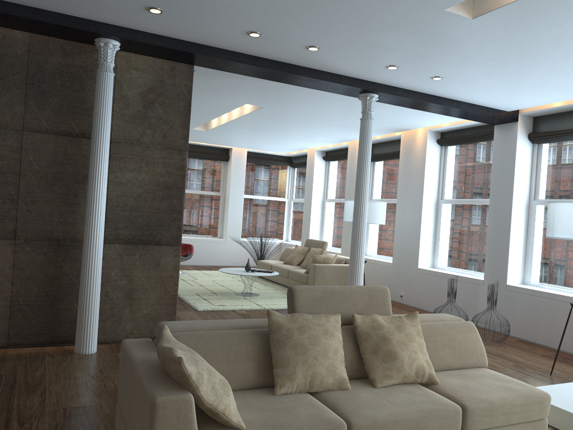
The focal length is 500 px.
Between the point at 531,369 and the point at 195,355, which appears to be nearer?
the point at 195,355

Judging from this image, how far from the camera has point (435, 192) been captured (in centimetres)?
847

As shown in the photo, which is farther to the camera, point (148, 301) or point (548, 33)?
point (148, 301)

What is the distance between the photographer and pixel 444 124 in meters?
8.01

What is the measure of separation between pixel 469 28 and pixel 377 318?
243 cm

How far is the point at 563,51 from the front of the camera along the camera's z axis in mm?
4335

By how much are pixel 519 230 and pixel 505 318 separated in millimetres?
1323

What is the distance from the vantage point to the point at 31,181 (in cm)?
459

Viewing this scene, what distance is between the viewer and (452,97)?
6115 mm

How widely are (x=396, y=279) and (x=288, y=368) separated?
6.32m

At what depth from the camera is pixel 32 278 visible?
15.2 feet

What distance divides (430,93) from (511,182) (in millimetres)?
1835

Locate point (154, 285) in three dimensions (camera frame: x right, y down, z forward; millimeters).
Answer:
(-1362, 723, 5108)

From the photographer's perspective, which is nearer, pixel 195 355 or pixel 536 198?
pixel 195 355

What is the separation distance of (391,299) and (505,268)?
100 inches

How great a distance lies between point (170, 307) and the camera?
17.0ft

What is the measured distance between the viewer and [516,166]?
22.2 ft

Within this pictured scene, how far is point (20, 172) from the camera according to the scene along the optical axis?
4.55 meters

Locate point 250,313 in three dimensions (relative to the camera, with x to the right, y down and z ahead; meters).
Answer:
(-0.50, 1.37, 6.93)

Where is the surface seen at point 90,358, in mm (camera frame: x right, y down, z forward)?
(-1754, 1282, 4451)

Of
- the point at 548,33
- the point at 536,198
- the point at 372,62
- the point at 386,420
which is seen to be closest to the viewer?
the point at 386,420

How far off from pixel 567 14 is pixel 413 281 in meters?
5.49

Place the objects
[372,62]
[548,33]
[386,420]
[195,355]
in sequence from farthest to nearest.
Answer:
[372,62], [548,33], [386,420], [195,355]
